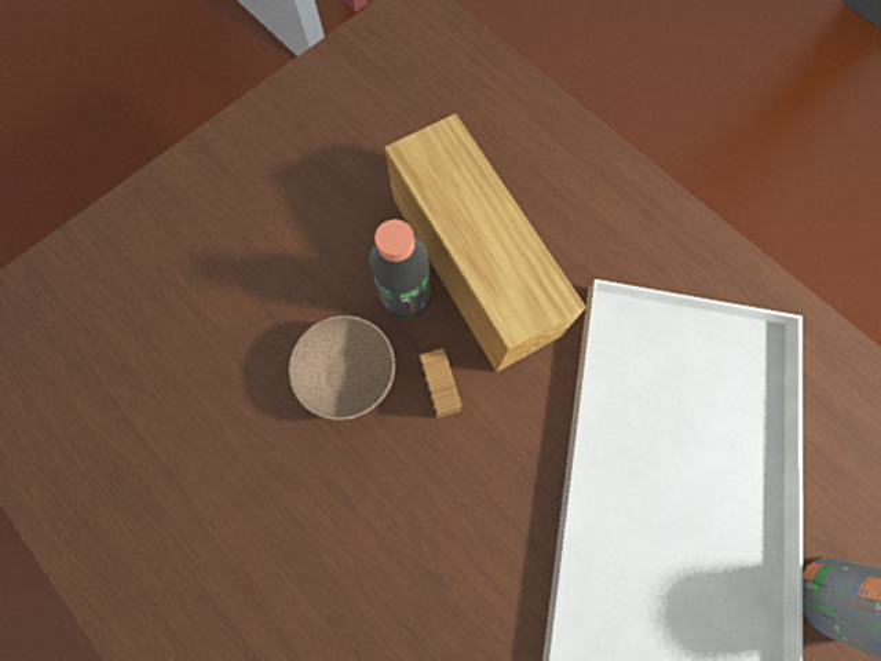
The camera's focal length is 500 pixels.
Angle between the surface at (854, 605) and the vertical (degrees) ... 0°
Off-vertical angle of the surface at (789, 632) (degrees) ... 2°
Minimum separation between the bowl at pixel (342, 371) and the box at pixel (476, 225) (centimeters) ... 8.1 cm
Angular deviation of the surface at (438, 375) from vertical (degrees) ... 90°
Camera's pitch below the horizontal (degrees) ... 74°
